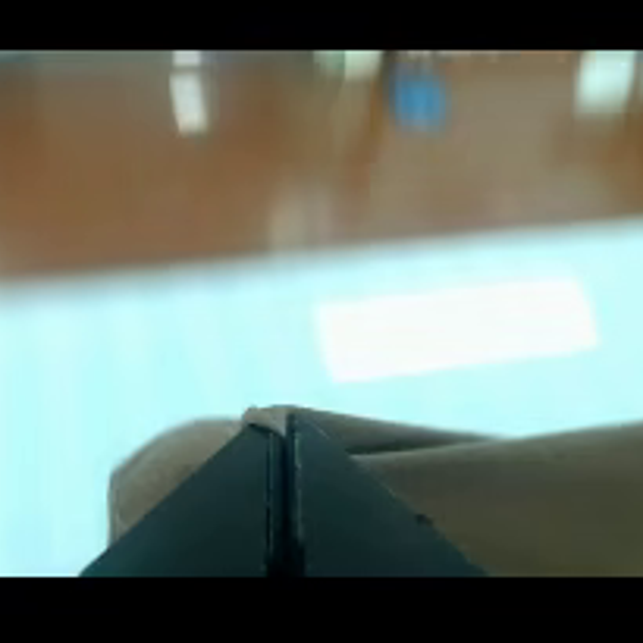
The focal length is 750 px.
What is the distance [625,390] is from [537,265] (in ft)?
0.643

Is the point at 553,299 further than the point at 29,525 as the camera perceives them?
Yes

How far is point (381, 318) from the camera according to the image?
2.809ft

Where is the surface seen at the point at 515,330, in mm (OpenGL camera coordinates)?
(222, -11, -869)

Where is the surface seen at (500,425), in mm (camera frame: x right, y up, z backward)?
(183, -106, -777)

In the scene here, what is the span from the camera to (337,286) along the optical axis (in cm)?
88.0

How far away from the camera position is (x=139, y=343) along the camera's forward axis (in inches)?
31.08

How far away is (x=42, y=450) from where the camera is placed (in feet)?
2.260

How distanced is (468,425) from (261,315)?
9.92 inches

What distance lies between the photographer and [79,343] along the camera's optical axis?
2.545 ft

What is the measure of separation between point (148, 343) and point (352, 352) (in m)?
0.218

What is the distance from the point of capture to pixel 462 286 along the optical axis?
0.906m

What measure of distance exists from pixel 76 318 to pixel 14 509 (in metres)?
0.223

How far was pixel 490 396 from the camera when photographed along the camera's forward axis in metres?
0.801

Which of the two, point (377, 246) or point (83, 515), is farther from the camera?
point (377, 246)

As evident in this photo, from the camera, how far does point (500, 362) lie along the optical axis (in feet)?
2.739

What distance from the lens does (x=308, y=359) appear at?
0.805 metres

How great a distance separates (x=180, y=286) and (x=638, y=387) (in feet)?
1.696

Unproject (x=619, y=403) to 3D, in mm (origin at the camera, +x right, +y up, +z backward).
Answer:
(319, -88, -818)

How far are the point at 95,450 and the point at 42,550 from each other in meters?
0.105

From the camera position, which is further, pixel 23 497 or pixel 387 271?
pixel 387 271
